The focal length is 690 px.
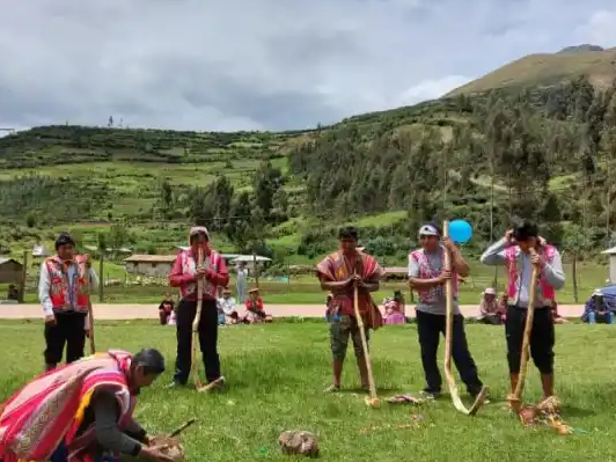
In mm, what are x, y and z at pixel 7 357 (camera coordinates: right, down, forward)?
(-6084, 2556, 13625)

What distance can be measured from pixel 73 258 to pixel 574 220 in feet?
259

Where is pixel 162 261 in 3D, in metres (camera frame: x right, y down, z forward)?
(-14.91, 3.10, 70.27)

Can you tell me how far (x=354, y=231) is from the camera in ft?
32.0

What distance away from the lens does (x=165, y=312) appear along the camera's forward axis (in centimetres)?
2228

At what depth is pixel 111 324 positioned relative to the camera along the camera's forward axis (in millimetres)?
22115

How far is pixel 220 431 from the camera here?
24.3 feet

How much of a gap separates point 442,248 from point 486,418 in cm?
230

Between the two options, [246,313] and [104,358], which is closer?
[104,358]

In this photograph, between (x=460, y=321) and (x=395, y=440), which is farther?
(x=460, y=321)

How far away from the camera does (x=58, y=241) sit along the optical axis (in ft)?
29.7

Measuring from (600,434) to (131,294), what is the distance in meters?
36.4

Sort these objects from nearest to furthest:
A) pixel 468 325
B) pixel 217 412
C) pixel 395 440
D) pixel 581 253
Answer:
1. pixel 395 440
2. pixel 217 412
3. pixel 468 325
4. pixel 581 253

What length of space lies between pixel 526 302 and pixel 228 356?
20.2 feet

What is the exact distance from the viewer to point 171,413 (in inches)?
324

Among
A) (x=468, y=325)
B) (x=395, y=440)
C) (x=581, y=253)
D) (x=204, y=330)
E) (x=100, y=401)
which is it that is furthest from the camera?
(x=581, y=253)

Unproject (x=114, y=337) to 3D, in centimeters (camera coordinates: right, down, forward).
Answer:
(-509, 280, 1785)

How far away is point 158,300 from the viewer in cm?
3709

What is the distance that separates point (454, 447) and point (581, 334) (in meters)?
13.0

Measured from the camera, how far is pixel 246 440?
280 inches

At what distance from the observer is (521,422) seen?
7840 millimetres

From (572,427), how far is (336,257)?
12.4ft

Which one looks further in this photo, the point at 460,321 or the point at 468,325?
the point at 468,325
